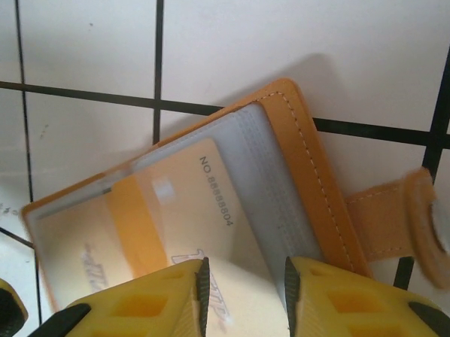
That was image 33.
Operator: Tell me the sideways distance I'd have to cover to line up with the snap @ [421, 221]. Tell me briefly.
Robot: 2.0in right, approximately.
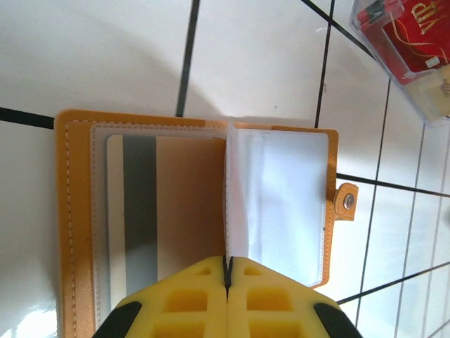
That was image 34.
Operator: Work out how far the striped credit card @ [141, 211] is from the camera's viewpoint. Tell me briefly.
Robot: Roughly 4.1in.
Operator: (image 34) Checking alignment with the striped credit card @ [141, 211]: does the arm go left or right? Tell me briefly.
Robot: Should be left.
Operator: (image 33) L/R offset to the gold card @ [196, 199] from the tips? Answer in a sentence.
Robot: It comes to 0.7in left.
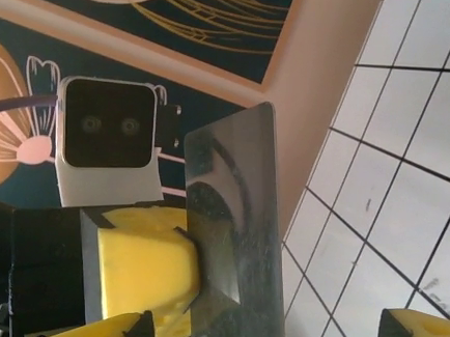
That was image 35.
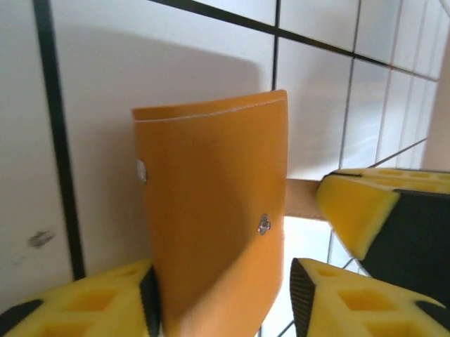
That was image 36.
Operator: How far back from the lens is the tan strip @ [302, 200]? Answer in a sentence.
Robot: That's 5.9in.
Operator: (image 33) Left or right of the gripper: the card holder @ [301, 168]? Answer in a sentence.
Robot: Pretty sure it's right.
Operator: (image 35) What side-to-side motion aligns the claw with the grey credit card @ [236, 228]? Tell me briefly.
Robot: Roughly 0.3in left for the grey credit card @ [236, 228].
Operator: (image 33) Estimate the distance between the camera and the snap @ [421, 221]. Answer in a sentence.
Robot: That's 3.3in.
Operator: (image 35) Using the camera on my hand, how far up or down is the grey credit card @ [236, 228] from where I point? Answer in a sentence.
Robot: It's 0.5in up.
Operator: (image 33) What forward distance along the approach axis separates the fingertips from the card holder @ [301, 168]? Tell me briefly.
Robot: The card holder @ [301, 168]: 0.5in.
